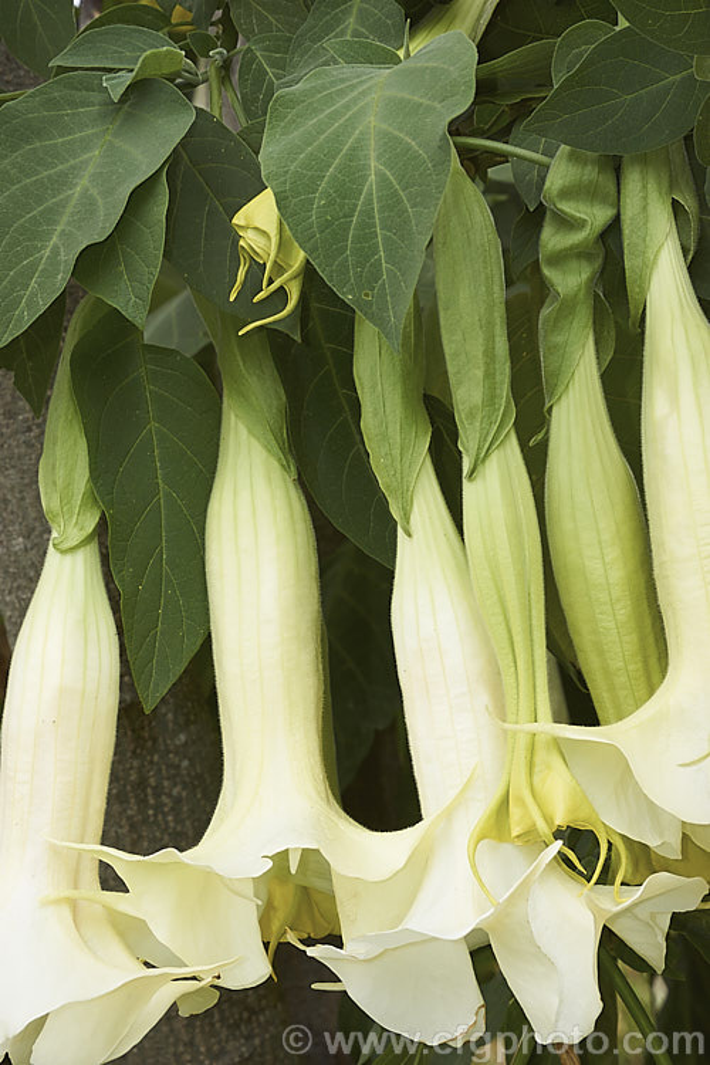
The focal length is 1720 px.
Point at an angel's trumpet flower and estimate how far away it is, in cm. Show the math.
Pixel: (597, 489)
Opposite edges: (563, 148), (631, 847)
Span in pixels = √((631 − 563)² + (847 − 148)²) = 702 px
Actual span ≈ 23.5 cm
Distance = focal length × actual span / span in pixels = 1720 × 23.5 / 702 = 57.6 cm
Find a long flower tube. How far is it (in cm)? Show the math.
Pixel: (259, 741)
Opposite edges: (229, 405), (250, 984)
Span in pixels = √((250 − 229)² + (984 − 405)²) = 579 px
Actual span ≈ 19.8 cm
Distance = focal length × actual span / span in pixels = 1720 × 19.8 / 579 = 58.8 cm
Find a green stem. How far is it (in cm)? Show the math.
Pixel: (501, 149)
Opposite edges: (452, 138), (551, 161)
Span in pixels = √((551 − 452)² + (161 − 138)²) = 102 px
Actual span ≈ 3.5 cm
Distance = focal length × actual span / span in pixels = 1720 × 3.5 / 102 = 59.0 cm
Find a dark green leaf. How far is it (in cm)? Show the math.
Pixel: (149, 489)
Opposite edges: (115, 313), (164, 693)
Span in pixels = √((164 − 115)² + (693 − 313)²) = 383 px
Actual span ≈ 13.9 cm
Distance = focal length × actual span / span in pixels = 1720 × 13.9 / 383 = 62.4 cm
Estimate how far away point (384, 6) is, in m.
0.632
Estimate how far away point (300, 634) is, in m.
0.595
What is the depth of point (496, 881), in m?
0.535
